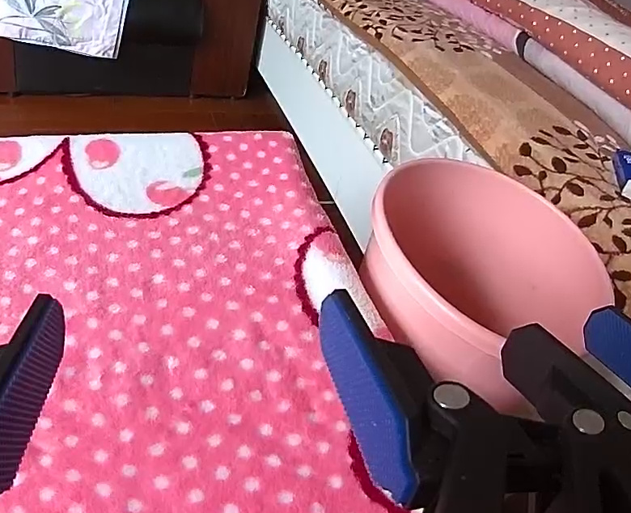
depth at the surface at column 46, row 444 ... 21.2 cm
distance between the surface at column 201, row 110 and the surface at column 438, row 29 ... 80.7 cm
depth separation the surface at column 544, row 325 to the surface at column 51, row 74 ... 77.6 cm
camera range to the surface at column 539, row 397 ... 12.8 cm
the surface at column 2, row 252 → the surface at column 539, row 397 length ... 31.3 cm
